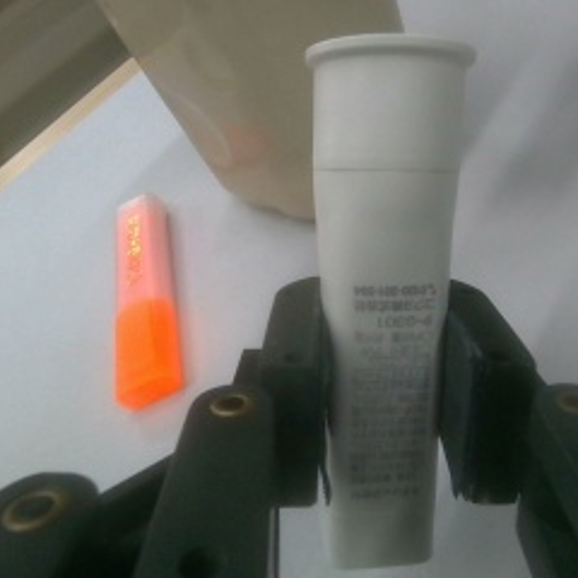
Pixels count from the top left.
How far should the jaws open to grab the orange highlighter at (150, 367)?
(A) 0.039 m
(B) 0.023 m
B
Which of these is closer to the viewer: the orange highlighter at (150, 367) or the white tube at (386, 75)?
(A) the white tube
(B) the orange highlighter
A
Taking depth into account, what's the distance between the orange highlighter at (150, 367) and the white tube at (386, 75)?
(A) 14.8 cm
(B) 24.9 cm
A
